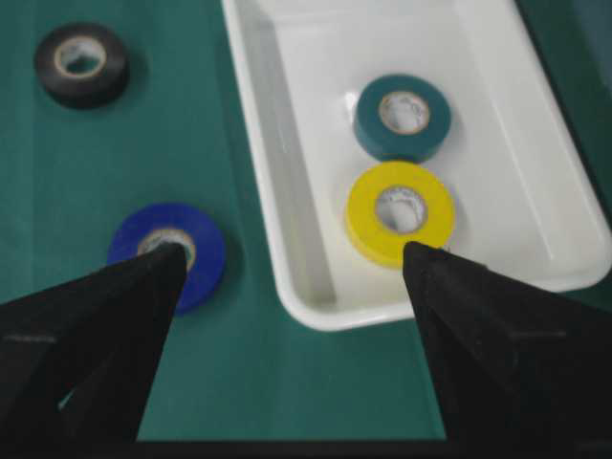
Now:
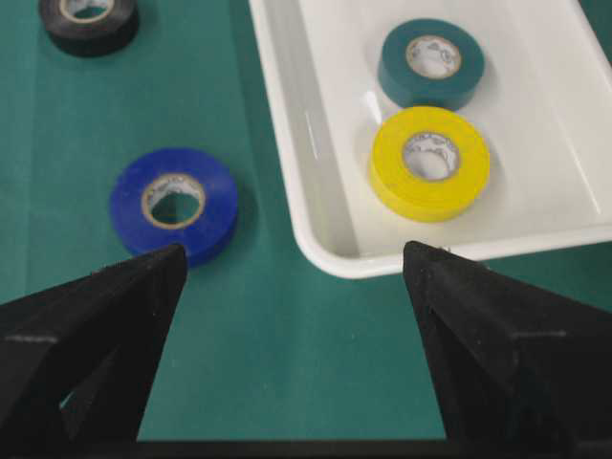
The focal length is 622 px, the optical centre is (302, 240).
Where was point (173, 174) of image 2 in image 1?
[165, 228]
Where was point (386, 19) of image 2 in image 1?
[362, 72]
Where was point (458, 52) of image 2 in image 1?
[427, 106]
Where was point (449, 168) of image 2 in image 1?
[418, 221]
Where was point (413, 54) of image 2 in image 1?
[386, 109]
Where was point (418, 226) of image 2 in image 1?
[389, 274]
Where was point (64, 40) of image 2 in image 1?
[59, 94]
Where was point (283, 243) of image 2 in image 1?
[267, 292]
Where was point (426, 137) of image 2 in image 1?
[397, 191]
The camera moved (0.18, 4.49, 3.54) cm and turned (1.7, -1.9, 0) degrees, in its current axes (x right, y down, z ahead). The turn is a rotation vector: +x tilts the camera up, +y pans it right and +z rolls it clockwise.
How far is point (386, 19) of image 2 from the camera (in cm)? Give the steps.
In image 1: (362, 72)
Lens distortion: small
With the camera's turn undone = (362, 72) rotated by (-1.7, 1.9, 0) degrees = (382, 91)
Parallax in y = 91 - 19 = 72 px
Pixels from centre = 91 - 240 = -149 px
Depth = (focal length × move down - pixels from centre × move ahead) / parallax = (622 × 4.49 - (-149) × 3.54) / 72 = (2792.78 - (-527.46)) / 72 = 3320.24 / 72 = 46.1 cm
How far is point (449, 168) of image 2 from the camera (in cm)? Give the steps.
In image 1: (418, 221)
Lens distortion: small
With the camera's turn undone = (418, 221) rotated by (-1.7, 1.9, 0) degrees = (439, 239)
Parallax in y = 239 - 168 = 71 px
Pixels from centre = 239 - 240 = -1 px
Depth = (focal length × move down - pixels from centre × move ahead) / parallax = (622 × 4.49 - (-1) × 3.54) / 71 = (2792.78 - (-3.54)) / 71 = 2796.32 / 71 = 39.4 cm
